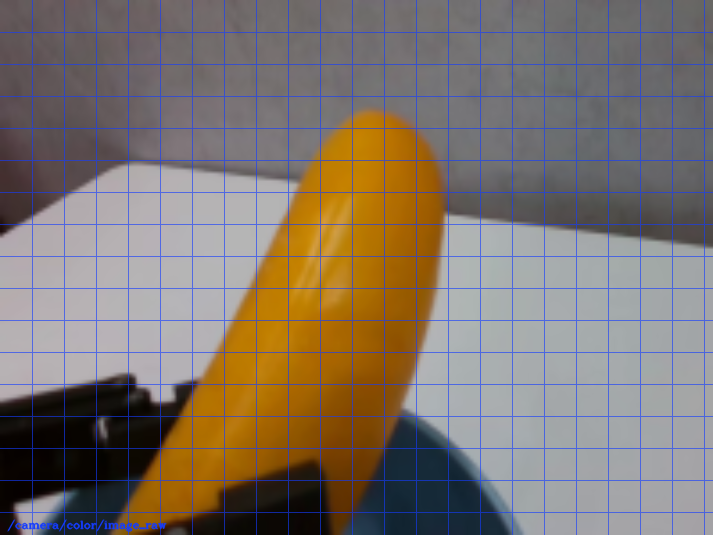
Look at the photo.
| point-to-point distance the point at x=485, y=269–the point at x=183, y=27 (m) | 0.341 |
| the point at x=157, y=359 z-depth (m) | 0.444 |
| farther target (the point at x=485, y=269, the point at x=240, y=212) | point at x=240, y=212 |
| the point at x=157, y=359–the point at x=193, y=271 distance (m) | 0.102 |
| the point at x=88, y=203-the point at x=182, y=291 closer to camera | point at x=182, y=291 |
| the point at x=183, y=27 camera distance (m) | 0.592 |
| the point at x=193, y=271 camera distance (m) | 0.528 |
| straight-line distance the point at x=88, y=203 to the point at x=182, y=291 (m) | 0.202 |
